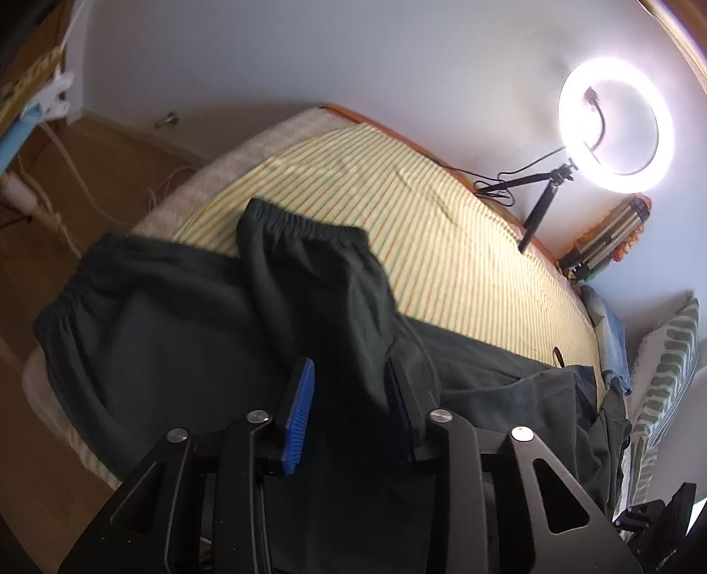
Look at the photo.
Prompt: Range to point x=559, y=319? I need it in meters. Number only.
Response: 0.39

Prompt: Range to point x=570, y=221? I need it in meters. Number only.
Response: 0.49

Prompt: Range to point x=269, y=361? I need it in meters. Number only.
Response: 0.17

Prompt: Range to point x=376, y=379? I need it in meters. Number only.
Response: 0.15

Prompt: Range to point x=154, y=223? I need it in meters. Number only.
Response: 0.19

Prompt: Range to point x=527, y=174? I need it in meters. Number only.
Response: 0.46

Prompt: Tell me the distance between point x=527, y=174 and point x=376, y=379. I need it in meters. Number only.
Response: 0.55

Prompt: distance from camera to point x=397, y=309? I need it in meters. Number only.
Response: 0.23

